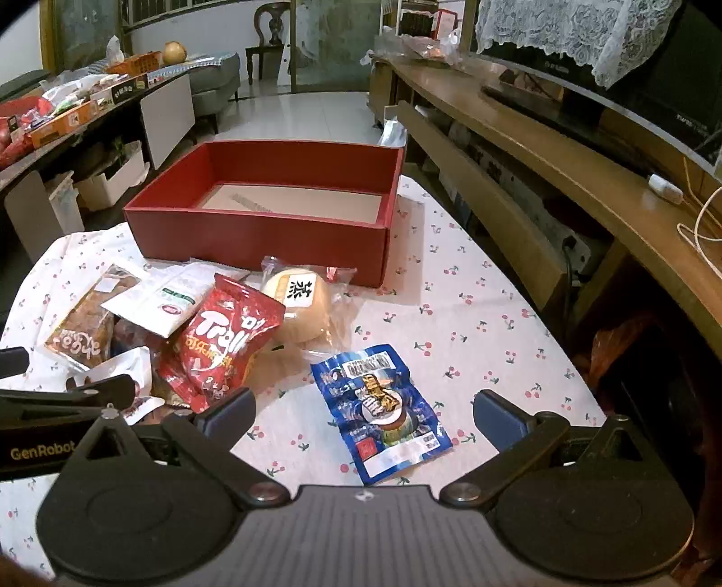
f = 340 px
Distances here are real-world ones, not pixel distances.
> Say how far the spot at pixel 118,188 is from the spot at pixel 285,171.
Approx. 66.5 centimeters.
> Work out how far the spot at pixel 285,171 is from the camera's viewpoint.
Approx. 42.4 centimeters.
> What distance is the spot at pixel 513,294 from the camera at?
Approx. 32.5 centimeters.
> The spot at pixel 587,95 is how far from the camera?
Approx. 39.0 centimeters.
